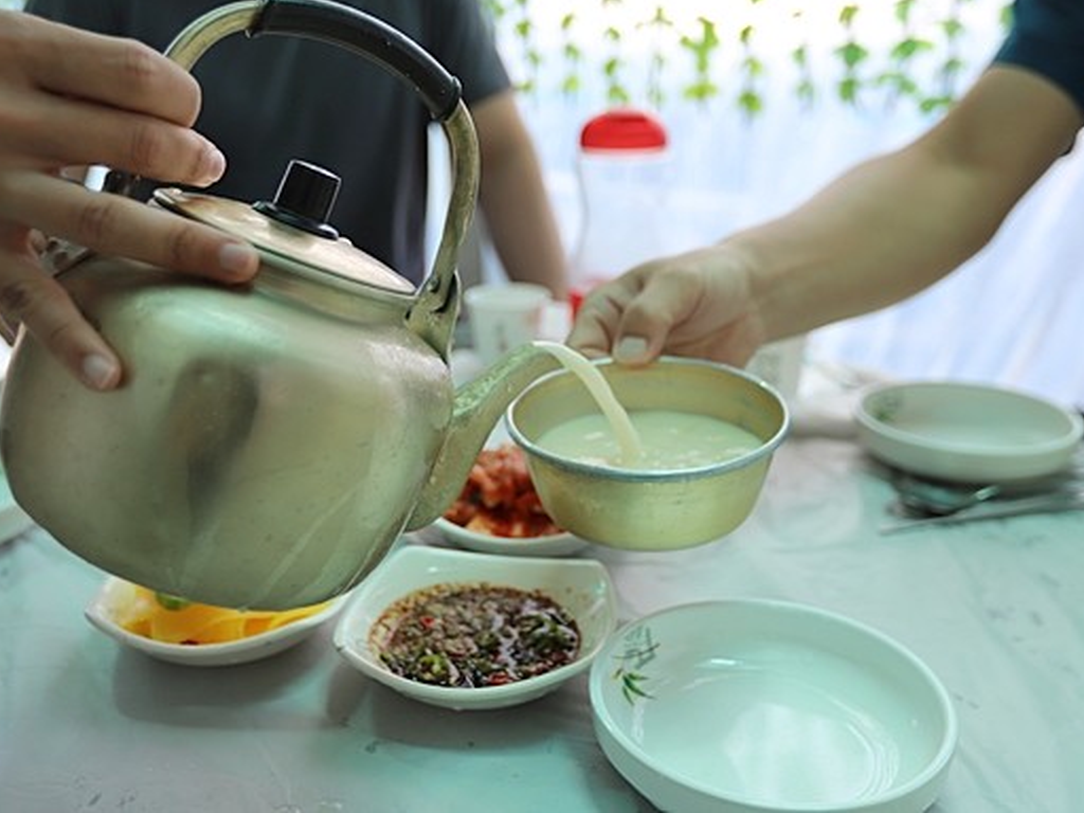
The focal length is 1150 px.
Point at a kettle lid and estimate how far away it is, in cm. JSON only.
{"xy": [293, 227], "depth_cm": 47.9}
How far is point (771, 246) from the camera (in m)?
0.899
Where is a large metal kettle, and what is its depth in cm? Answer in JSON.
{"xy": [263, 377], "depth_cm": 42.6}
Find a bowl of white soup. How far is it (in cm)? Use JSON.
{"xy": [648, 449], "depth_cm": 66.7}
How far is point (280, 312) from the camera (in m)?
0.439
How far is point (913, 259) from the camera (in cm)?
93.9
